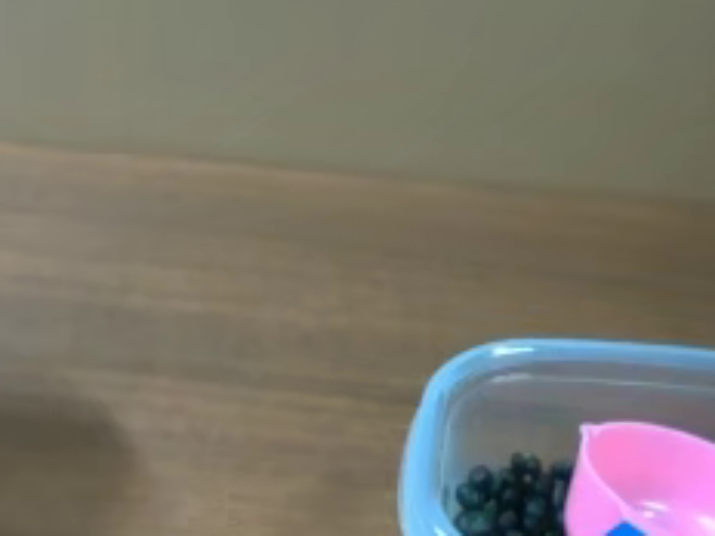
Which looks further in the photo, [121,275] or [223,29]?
[223,29]

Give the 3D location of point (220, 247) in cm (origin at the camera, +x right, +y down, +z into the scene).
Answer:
(-7.1, -1.1, 54.5)

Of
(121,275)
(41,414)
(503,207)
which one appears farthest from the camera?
(503,207)

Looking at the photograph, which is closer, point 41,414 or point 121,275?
point 41,414

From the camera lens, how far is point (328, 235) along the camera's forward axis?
56.0 centimetres

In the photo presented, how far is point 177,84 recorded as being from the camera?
2.068ft

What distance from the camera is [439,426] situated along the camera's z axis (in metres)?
0.301

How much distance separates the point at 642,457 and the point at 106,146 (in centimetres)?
44.3

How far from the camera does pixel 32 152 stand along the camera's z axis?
648mm

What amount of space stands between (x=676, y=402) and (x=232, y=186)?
34.6 centimetres

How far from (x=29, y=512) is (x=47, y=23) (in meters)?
0.353

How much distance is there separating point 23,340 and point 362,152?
0.250 meters

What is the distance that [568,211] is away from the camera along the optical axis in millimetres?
597

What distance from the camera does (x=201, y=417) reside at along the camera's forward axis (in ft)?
1.379

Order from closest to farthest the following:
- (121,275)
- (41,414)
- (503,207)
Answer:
(41,414) → (121,275) → (503,207)

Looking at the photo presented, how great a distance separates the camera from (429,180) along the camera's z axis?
631 millimetres

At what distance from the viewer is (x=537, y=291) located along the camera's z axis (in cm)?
51.4

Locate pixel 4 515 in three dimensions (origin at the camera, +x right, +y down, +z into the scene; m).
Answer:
(-0.122, 0.086, 0.370)

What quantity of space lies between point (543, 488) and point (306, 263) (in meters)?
0.229

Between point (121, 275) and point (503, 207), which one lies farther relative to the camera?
point (503, 207)

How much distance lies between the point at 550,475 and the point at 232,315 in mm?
197

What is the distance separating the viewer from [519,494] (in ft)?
1.096

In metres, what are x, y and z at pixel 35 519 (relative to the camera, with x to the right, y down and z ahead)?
(-0.111, 0.087, 0.369)
